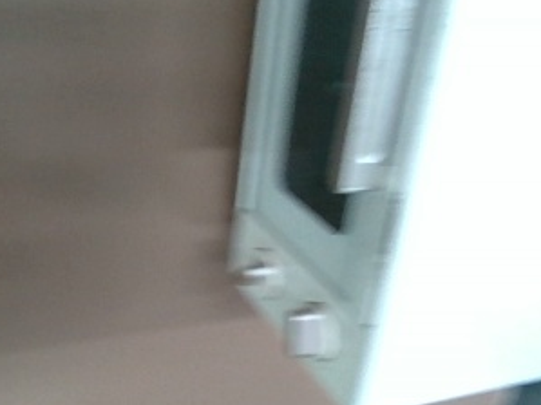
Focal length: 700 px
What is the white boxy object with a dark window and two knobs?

A toaster oven

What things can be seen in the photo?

A white toaster oven with a handle and knobs, and a brown surface

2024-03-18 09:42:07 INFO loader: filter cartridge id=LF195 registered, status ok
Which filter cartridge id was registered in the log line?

LF195

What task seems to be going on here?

Unclear, perhaps approaching or using an appliance

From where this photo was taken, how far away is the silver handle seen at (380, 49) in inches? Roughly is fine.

13 inches

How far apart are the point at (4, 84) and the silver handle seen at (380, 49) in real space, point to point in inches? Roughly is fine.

10 inches

